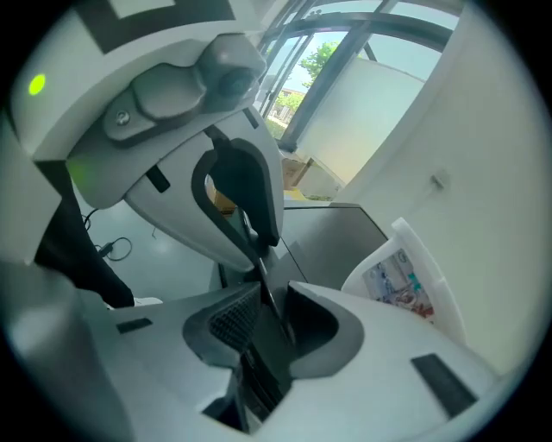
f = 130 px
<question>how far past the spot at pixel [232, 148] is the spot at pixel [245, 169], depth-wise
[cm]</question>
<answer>~2.1 cm</answer>
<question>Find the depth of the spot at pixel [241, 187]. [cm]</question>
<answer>~12.2 cm</answer>
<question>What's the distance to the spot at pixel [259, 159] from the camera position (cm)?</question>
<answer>~10.3 cm</answer>
